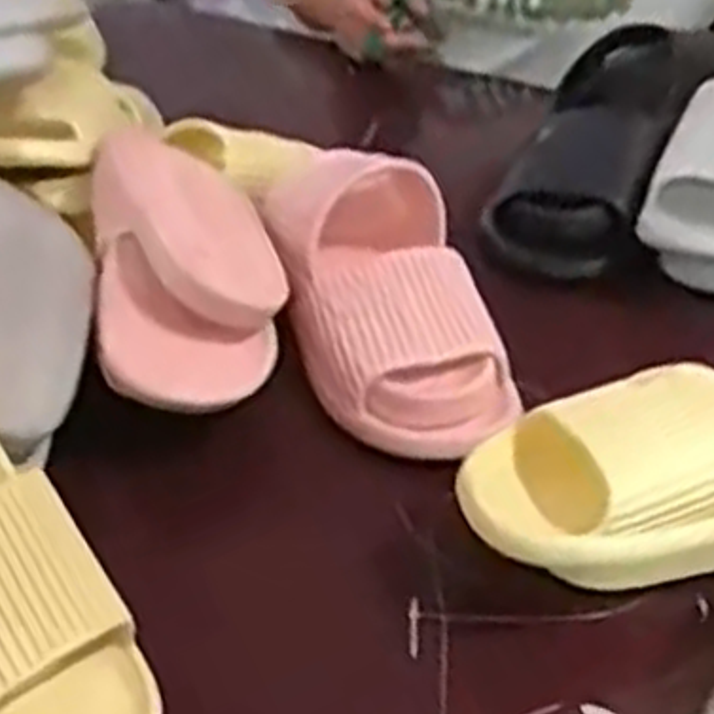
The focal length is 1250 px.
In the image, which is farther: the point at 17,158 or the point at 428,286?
the point at 17,158

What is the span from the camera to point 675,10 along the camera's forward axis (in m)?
1.228

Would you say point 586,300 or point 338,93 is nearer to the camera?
point 586,300

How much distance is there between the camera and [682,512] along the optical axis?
1.856 ft

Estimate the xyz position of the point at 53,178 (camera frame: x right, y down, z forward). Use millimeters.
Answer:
(-205, -120, 845)

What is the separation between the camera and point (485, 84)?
1.247 metres

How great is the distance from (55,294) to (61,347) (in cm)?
4.5

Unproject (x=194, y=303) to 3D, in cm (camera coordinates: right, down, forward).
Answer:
(-9.3, -3.0, 71.4)

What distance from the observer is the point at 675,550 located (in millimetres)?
582

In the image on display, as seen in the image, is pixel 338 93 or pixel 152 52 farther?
pixel 338 93

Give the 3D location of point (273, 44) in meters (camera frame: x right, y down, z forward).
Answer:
(-0.078, -0.287, 1.180)

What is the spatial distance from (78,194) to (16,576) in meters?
0.421

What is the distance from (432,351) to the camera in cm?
71.0

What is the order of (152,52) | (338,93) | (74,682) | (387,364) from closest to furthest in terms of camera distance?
(74,682) < (387,364) < (152,52) < (338,93)

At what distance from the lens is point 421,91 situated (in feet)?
4.065

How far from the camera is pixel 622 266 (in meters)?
0.842

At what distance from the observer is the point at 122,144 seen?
870mm

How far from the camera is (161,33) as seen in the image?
1088 millimetres

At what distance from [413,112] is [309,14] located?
0.509 ft

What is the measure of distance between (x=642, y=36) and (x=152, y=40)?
0.410 metres

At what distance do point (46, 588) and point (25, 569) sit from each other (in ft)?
0.040

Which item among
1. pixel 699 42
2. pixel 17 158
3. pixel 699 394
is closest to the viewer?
pixel 699 394

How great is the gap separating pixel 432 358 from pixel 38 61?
1.051ft
